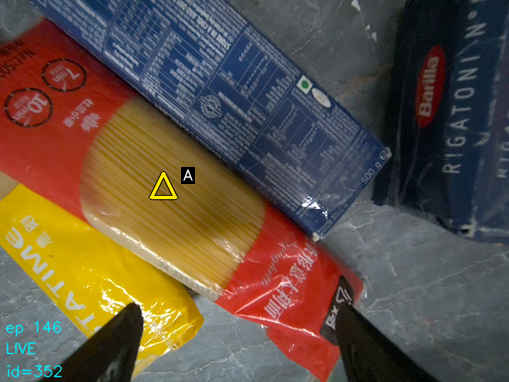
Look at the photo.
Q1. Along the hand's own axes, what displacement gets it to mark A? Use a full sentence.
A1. To touch mark A, the robot must shift its gripper 4.5 centimeters left, 3.1 centimeters up and 5.8 centimeters forward.

